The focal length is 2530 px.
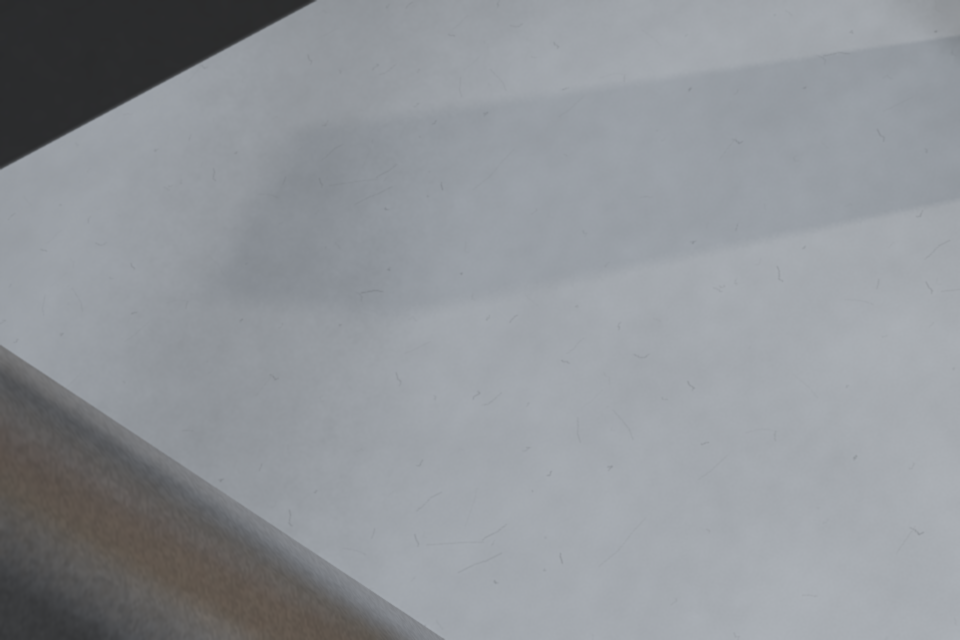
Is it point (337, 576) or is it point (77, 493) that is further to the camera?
point (337, 576)

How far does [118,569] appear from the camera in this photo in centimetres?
28.4

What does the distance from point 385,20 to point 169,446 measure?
0.250 m

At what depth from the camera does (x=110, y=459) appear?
292 mm

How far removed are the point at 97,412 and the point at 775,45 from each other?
0.830 metres

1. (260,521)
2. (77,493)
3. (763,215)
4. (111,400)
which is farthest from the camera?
(111,400)

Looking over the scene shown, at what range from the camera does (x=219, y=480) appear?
1.088 meters

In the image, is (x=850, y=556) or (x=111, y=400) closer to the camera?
(x=850, y=556)

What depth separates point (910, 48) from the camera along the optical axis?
1066 millimetres

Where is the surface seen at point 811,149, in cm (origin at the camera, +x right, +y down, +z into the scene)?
(13.8, -7.1, 105.5)

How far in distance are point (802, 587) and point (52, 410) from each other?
0.663m

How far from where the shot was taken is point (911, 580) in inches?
35.60

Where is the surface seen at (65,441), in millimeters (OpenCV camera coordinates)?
(-46, 14, 282)

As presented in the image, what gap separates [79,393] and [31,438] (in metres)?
0.897

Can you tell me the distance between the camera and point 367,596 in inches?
13.71

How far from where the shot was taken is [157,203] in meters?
1.222

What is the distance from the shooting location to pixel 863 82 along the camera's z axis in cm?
106.5

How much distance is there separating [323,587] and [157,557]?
4.4cm

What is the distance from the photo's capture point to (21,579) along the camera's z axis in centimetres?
26.9

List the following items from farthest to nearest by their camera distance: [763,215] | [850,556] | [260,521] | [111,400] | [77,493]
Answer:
[111,400] → [763,215] → [850,556] → [260,521] → [77,493]

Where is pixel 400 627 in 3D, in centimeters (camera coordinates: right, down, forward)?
(-1.1, 4.3, 35.1)

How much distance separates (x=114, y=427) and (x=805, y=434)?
684mm
